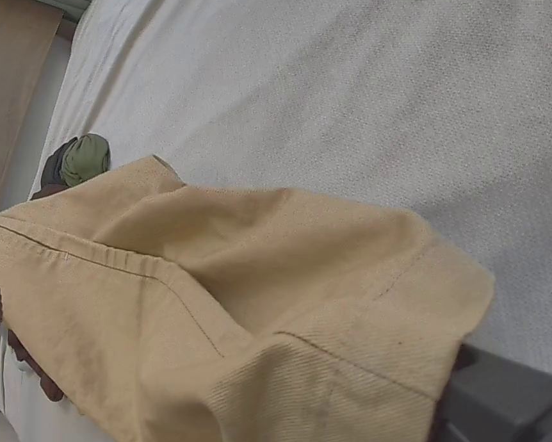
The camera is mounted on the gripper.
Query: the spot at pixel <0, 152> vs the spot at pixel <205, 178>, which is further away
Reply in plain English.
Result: My answer is the spot at pixel <0, 152>.
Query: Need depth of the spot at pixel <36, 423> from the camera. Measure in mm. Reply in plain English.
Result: Roughly 426 millimetres.
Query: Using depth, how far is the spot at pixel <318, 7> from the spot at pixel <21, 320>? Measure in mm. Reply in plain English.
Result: Straight line: 315 millimetres.
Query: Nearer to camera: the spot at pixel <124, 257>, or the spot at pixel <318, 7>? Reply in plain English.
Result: The spot at pixel <124, 257>, by the look of it.
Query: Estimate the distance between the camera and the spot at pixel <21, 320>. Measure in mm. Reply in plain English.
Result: That's 172 millimetres.
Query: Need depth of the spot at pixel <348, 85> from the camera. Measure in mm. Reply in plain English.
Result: The camera is 216 millimetres from the spot at pixel <348, 85>.
